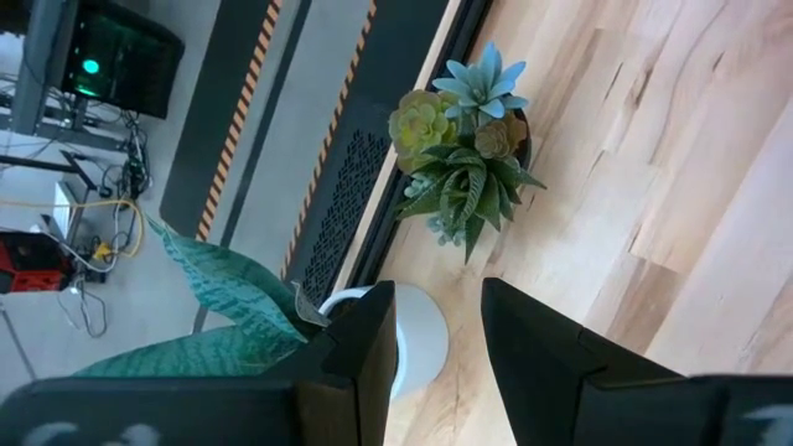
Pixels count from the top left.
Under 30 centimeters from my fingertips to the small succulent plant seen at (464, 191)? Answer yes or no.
yes
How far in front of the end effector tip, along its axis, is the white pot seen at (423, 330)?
183 millimeters
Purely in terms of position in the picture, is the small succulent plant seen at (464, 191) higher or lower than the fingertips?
higher
